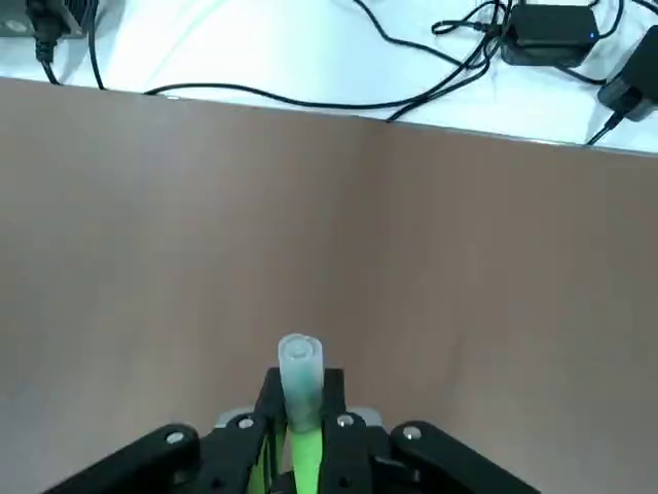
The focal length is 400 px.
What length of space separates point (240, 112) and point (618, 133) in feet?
1.234

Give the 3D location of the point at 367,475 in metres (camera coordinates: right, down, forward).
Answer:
(0.008, 0.046, 0.080)

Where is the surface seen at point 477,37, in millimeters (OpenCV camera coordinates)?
(163, -234, 437)

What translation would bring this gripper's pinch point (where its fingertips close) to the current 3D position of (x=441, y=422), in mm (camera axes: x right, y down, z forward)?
(90, 73, 134)

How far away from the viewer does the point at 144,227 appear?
13.60 inches

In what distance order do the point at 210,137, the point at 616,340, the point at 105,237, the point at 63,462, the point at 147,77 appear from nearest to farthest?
the point at 63,462, the point at 616,340, the point at 105,237, the point at 210,137, the point at 147,77

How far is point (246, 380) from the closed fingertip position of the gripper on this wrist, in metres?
0.161

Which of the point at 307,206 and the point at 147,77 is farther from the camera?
the point at 147,77

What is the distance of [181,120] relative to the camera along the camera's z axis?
0.387 m

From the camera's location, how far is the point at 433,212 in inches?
13.83

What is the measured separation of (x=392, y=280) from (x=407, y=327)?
0.040m

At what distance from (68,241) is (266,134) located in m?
0.199

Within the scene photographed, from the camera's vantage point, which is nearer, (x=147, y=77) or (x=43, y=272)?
(x=43, y=272)

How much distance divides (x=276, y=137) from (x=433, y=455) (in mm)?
334

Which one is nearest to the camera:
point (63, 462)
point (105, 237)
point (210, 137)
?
point (63, 462)

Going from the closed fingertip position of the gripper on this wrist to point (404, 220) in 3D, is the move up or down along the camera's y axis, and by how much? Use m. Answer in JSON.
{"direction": "up", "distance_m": 0.079}

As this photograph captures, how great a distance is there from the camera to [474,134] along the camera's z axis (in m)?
0.381

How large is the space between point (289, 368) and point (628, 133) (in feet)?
1.428

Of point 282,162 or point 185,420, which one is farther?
point 282,162

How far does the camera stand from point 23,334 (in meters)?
0.311

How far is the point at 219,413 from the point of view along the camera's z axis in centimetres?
29.2

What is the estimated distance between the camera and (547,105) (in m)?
0.406

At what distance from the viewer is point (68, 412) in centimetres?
29.2

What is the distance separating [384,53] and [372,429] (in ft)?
1.359

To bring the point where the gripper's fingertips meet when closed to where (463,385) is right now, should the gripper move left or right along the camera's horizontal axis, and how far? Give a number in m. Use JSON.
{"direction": "right", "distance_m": 0.109}

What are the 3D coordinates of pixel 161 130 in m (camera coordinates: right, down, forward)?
(-0.163, -0.115, 0.383)

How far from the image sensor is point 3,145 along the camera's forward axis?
0.375 metres
